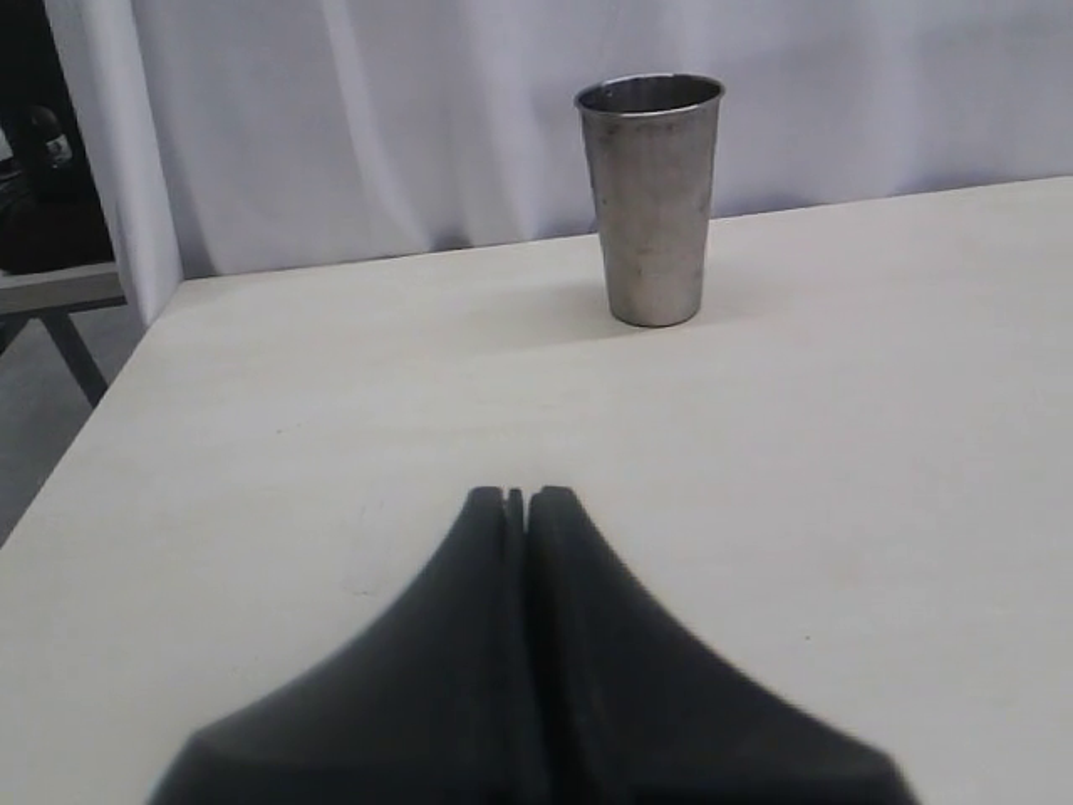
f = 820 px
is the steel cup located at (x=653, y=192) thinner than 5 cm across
no

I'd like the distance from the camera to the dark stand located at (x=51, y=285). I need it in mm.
Estimated at 780 mm.

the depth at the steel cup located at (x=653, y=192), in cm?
Maybe 48.5 cm.

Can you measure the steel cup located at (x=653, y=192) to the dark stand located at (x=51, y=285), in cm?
approx 60.0 cm

